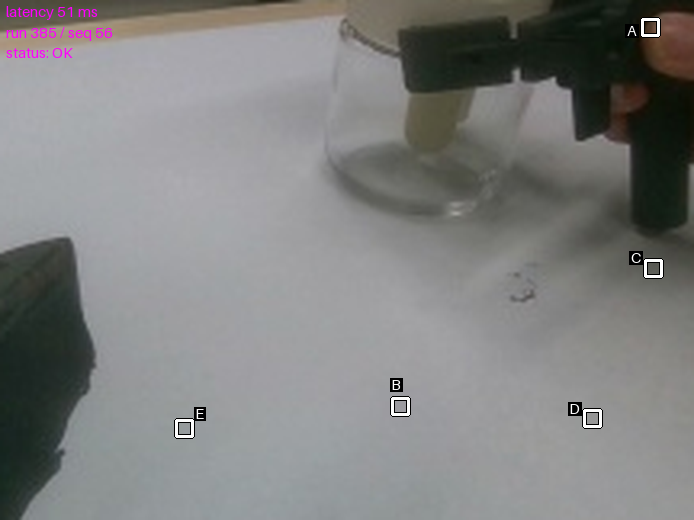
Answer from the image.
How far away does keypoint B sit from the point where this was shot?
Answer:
Approximately 8.0 inches
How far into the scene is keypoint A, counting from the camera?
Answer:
Approximately 8.8 inches
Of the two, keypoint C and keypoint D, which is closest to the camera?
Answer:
Keypoint D
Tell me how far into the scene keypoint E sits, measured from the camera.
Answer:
Approximately 7.2 inches
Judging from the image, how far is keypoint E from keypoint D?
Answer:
Approximately 4.7 inches
